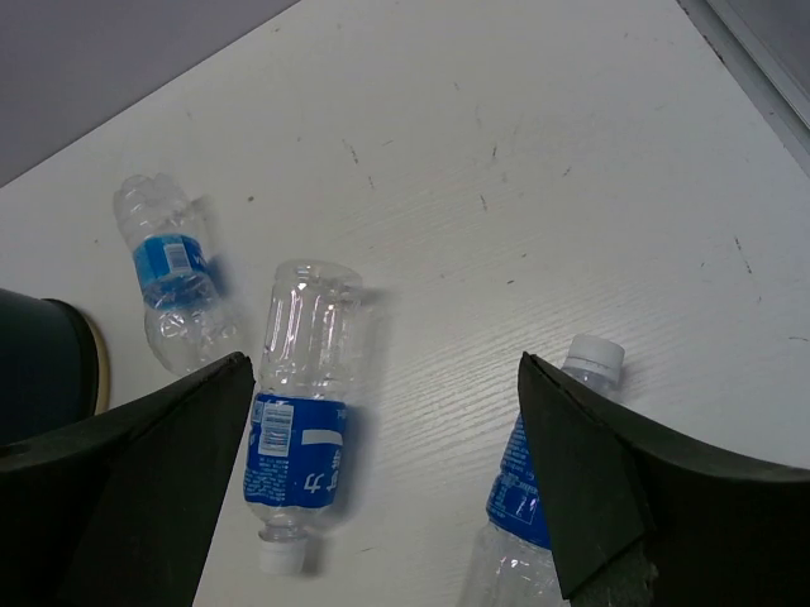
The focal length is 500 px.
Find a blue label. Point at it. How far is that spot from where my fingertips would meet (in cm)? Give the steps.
Where the fingertips would meet: pixel (384, 366), depth ≈ 14.9 cm
Blue label: pixel (296, 433), depth ≈ 32.0 cm
Ahead = object depth − fingertip depth = 32.0 − 14.9 = 17.1 cm
Right of the fingertips ≈ -6.4 cm
Down from the fingertips ≈ 6.2 cm
Straight-line distance = √(ahead² + right² + down²) = √(17.1² + (-6.4)² + 6.2²) = 19.3 cm
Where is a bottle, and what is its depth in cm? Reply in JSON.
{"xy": [510, 574], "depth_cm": 30.0}
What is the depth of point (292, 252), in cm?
43.7
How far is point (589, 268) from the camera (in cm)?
33.7
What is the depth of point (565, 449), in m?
0.107
